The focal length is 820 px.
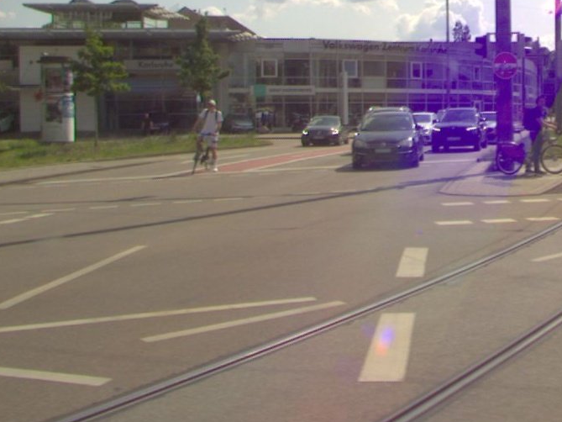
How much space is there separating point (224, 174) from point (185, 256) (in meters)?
12.1

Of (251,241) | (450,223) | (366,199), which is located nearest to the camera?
(251,241)

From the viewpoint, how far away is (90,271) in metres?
8.31

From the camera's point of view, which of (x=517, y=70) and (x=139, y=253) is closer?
(x=139, y=253)

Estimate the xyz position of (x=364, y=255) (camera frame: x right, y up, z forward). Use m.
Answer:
(0.88, -0.44, 8.71)

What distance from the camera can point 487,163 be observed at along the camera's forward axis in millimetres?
21194

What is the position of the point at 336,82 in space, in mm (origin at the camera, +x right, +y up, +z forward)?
(4604, 10178, 68634)

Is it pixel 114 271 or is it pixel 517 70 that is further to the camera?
pixel 517 70

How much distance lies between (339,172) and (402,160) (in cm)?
208

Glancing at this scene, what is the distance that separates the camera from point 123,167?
25.4 metres

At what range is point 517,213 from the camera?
11.5 meters

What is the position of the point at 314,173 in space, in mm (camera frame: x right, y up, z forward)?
(840, 871, 20303)

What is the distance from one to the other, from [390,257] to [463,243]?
1.13m

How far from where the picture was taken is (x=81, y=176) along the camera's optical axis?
73.8 feet

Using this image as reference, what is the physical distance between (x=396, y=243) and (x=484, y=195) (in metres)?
4.84

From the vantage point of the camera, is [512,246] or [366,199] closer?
[512,246]

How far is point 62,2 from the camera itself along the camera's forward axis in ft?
237

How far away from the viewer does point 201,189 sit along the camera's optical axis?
56.2 feet

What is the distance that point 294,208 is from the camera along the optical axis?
13.0 metres

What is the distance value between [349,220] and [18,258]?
13.0ft

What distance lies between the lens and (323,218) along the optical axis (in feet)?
37.7

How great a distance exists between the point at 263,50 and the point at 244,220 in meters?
57.1

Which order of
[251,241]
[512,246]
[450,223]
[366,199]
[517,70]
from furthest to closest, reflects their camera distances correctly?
1. [517,70]
2. [366,199]
3. [450,223]
4. [251,241]
5. [512,246]
